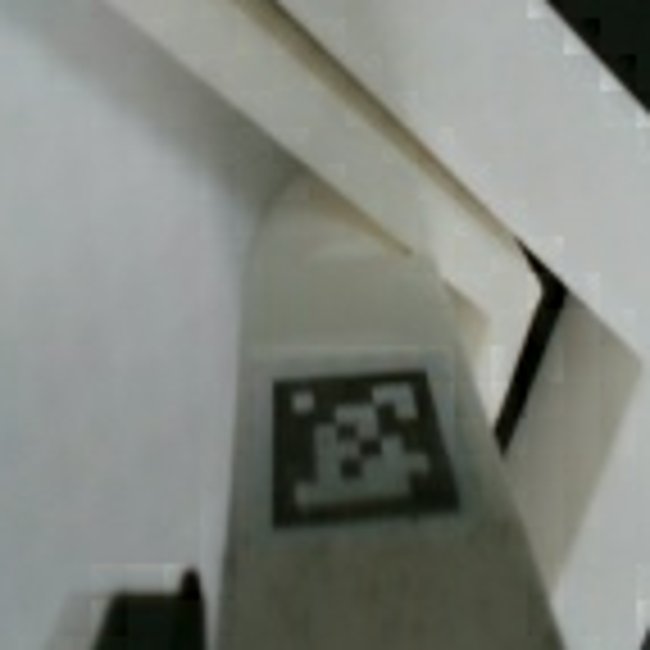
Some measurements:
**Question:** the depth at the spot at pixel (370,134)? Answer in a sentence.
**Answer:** I'd say 110 millimetres.

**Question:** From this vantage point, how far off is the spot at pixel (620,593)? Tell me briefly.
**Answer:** Looks like 132 millimetres.

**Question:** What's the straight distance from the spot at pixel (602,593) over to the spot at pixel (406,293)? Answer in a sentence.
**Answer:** The distance is about 55 millimetres.

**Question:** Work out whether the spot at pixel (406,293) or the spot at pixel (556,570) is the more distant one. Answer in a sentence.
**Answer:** It's the spot at pixel (556,570).

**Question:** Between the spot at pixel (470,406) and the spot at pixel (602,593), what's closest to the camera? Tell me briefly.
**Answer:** Looks like the spot at pixel (470,406).

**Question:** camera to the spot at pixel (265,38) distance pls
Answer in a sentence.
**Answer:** The camera is 106 millimetres from the spot at pixel (265,38).

